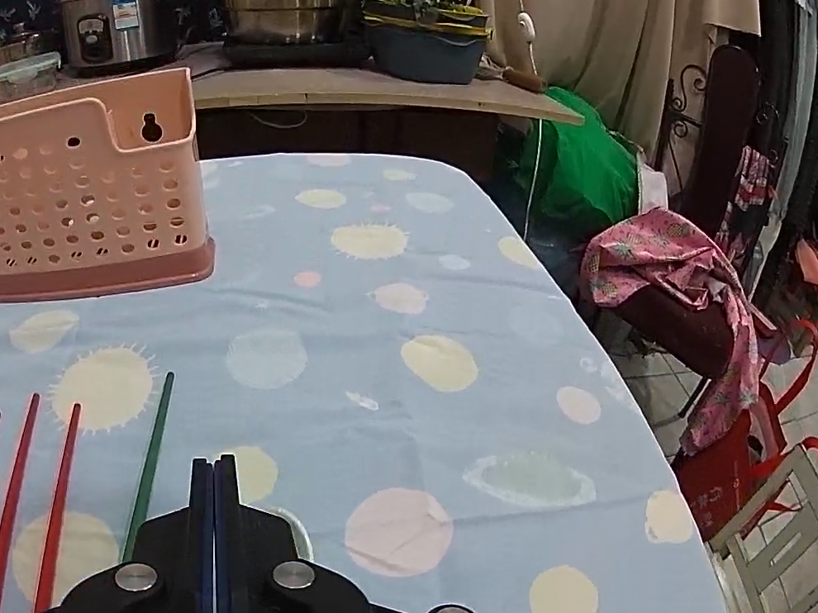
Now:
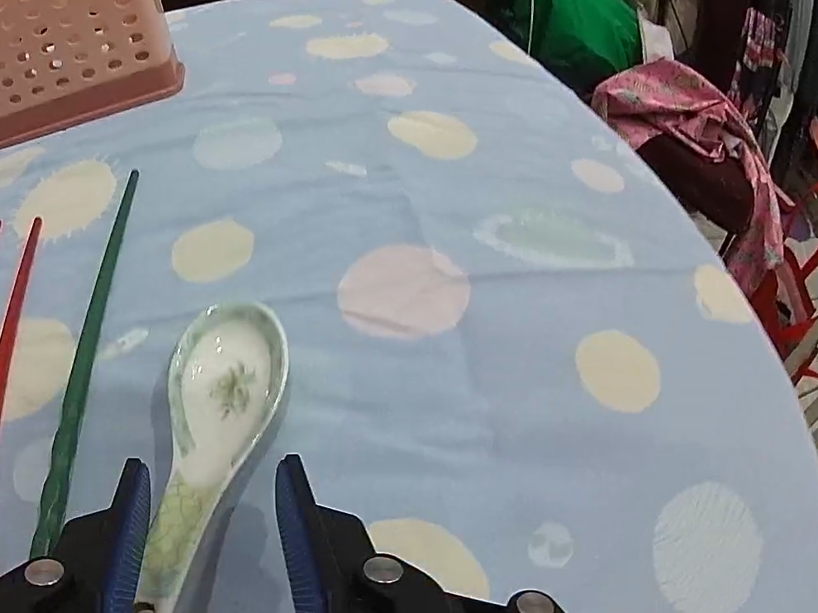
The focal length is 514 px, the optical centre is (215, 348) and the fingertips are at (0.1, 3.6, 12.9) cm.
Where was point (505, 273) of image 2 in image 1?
[484, 517]
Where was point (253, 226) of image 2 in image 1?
[277, 456]
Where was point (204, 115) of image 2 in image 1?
[236, 316]
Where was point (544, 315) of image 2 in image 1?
[511, 554]
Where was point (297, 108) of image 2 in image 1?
[320, 321]
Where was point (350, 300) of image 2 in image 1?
[355, 538]
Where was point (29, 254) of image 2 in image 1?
[70, 443]
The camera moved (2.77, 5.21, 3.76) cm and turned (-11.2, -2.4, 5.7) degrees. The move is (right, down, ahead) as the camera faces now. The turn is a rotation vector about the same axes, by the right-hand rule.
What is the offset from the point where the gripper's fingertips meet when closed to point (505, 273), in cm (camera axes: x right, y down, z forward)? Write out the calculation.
Same point in image 1: (484, 517)
Lens distortion: too large to triangulate
Depth ~ 17.1 cm
Right of the camera ~ 11.0 cm
Down from the camera ~ -2.8 cm
Offset = (right, down, depth) - fingertips = (11.0, -2.8, 17.1) - (0.1, 3.6, 12.9) = (10.9, -6.4, 4.2) cm
Between the fingers? no
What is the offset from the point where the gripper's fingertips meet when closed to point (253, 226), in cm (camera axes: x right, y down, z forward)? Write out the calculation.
Same point in image 1: (277, 456)
Lens distortion: small
Corrected for the turn = (277, 456) rotated by (11.2, 2.4, -5.7) degrees = (303, 347)
Parallax in y = 347 - 226 = 121 px
Pixels from centre = 347 - 348 = -1 px
Depth = (focal length * move down - pixels from centre * move ahead) / parallax = (514 * 5.21 - (-1) * 3.76) / 121 = (2677.94 - (-3.76)) / 121 = 2681.7 / 121 = 22.2 cm
Right of the camera ~ 1.7 cm
Down from the camera ~ -5.4 cm
Offset = (right, down, depth) - fingertips = (1.7, -5.4, 22.2) - (0.1, 3.6, 12.9) = (1.6, -9.0, 9.3) cm
Between the fingers? no
